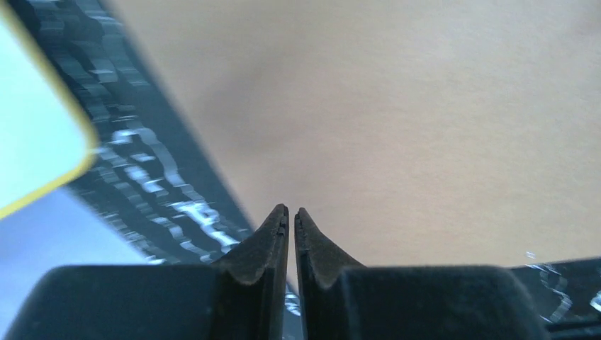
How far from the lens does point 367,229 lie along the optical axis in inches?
9.87

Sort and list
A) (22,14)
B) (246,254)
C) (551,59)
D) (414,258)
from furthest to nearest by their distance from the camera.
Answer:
(414,258), (22,14), (551,59), (246,254)

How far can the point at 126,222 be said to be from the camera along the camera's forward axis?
0.947 feet

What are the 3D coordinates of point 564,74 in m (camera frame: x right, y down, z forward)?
(0.147, -0.053, 0.164)

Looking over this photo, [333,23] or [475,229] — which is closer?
[333,23]

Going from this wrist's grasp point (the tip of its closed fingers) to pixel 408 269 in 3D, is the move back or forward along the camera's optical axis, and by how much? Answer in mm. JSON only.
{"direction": "back", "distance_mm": 116}

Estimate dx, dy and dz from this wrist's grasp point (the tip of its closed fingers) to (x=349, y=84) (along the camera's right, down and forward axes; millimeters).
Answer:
(35, -71, 35)

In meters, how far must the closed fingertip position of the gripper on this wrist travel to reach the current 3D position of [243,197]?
0.107

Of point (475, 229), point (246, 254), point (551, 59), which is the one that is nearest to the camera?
point (246, 254)

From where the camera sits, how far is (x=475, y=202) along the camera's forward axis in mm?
221

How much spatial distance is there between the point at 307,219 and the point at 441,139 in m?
0.123

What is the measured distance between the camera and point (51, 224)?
0.962 feet

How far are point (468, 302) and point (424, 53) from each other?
0.168 m

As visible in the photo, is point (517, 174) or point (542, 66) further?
point (517, 174)

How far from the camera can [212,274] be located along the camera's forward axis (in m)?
0.032

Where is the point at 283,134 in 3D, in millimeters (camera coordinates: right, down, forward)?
(-8, -26, 210)

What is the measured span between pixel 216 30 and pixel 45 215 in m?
0.258

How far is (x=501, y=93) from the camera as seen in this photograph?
175 mm

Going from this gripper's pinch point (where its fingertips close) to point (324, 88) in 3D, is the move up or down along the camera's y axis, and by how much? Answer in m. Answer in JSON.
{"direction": "up", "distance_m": 0.069}

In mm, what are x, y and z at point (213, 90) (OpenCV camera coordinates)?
(-53, -53, 198)

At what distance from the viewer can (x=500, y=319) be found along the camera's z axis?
30 mm

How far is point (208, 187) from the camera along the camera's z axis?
248mm

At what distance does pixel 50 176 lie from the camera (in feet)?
0.645

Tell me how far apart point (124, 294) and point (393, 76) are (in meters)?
0.178

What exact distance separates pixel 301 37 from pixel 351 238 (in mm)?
164
